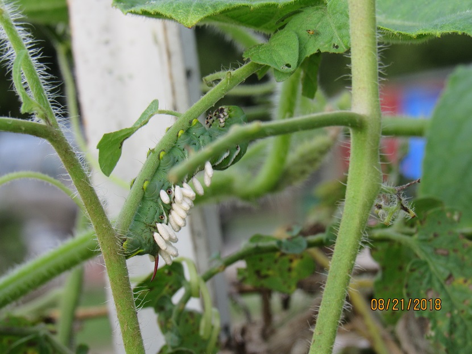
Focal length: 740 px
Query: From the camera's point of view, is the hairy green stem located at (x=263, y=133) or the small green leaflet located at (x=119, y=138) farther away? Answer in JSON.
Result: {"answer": "small green leaflet"}
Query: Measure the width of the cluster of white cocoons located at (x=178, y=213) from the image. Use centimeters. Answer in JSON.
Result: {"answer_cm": 1.0}
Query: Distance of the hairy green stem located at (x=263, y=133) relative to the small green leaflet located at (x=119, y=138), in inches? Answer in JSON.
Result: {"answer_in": 2.6}
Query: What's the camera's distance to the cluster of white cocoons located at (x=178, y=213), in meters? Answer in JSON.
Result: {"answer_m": 0.243}
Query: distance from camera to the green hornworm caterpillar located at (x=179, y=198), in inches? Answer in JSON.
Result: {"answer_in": 9.4}
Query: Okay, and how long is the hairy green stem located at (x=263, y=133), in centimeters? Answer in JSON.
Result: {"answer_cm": 5.7}
